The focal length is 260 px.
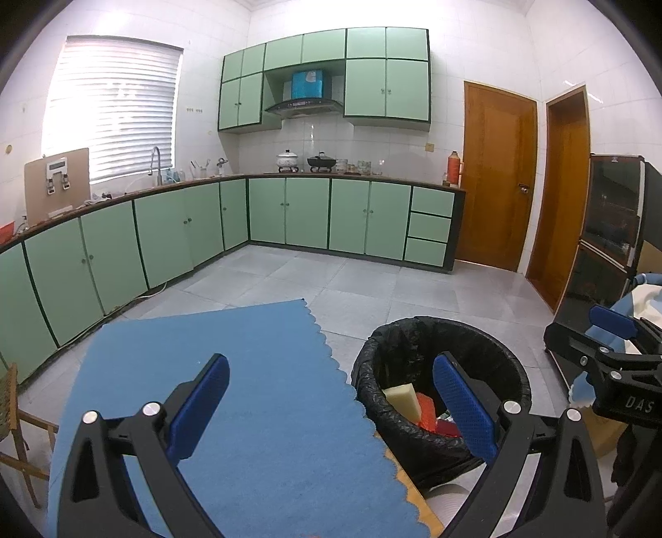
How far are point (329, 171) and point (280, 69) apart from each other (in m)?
1.275

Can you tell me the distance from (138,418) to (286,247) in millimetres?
2575

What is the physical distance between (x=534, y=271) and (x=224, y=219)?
320.0 cm

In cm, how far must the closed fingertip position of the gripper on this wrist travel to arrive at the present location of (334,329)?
126.6

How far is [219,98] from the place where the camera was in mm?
2160

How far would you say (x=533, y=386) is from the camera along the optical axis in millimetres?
887

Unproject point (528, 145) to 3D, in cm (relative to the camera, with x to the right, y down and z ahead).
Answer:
(204.5, -140.4, 173.6)

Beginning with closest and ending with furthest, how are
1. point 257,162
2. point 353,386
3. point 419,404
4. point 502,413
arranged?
point 502,413
point 353,386
point 419,404
point 257,162

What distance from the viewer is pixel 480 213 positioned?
2232 mm

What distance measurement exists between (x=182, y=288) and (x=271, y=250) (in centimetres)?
101.5

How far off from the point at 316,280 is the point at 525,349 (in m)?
1.550

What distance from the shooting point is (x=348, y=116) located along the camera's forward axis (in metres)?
1.918

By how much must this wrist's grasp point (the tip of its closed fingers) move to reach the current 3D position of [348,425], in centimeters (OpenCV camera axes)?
(2.7, 17.4, 19.5)

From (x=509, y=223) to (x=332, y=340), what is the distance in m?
2.260

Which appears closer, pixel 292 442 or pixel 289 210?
pixel 292 442

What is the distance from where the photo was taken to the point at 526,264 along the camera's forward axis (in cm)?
212.6

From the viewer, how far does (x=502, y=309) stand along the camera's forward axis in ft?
5.165

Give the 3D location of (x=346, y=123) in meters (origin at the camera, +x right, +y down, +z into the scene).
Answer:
(0.162, -1.668, 2.313)

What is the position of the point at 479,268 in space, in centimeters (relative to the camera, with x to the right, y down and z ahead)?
(153.2, -13.5, 229.5)

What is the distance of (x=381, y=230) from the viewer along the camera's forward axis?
2.170m

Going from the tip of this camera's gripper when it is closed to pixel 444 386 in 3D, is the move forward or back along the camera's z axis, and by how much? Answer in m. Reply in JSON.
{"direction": "back", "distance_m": 0.034}

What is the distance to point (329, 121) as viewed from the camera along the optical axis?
92.53 inches

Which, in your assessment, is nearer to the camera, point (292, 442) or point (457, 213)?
point (292, 442)

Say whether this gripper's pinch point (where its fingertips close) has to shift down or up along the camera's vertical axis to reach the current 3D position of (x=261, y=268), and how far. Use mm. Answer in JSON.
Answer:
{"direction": "up", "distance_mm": 146}

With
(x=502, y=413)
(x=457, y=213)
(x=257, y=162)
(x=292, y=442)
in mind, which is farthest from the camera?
(x=257, y=162)

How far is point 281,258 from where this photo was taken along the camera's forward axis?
2319 mm

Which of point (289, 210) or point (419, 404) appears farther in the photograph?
point (289, 210)
